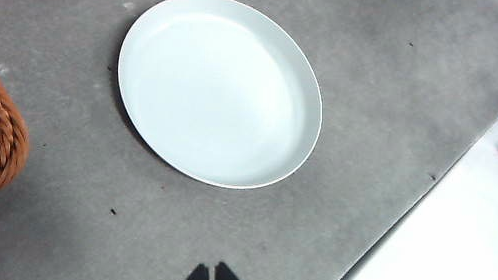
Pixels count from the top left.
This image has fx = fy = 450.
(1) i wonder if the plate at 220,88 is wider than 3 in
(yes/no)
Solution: Yes.
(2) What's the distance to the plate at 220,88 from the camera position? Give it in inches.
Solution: 16.0
